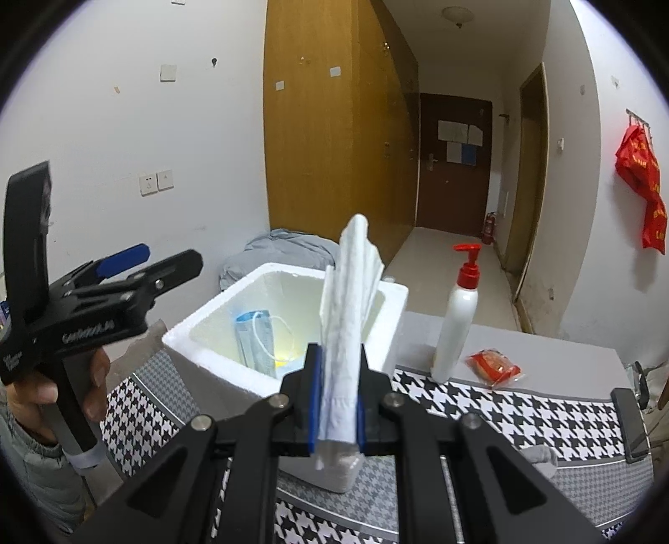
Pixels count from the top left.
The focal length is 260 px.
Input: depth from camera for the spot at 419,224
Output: about 3.67 metres
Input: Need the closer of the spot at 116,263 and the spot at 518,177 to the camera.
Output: the spot at 116,263
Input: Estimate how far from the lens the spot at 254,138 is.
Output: about 1.30 metres
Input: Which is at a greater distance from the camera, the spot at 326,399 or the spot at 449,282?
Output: the spot at 449,282
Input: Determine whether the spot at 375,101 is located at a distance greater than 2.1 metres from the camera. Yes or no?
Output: no
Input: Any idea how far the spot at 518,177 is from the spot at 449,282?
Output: about 1.36 metres
